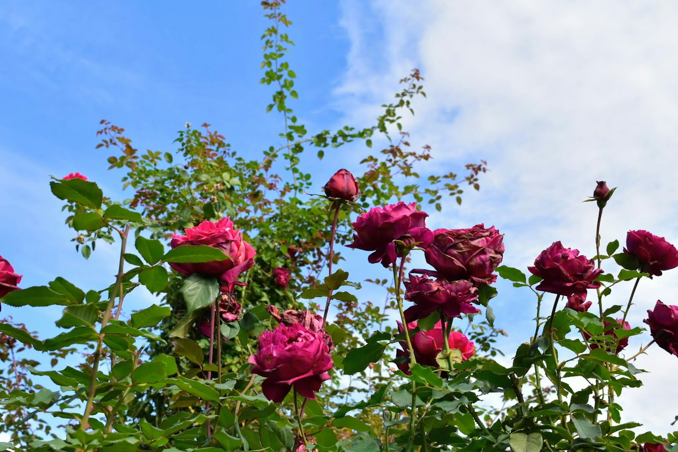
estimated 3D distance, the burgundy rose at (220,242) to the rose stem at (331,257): 7.2 inches
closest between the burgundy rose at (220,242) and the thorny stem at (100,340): the thorny stem
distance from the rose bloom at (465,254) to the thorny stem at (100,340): 15.5 inches
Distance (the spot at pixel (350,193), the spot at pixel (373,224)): 4.4 inches
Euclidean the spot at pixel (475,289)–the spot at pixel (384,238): 4.5 inches
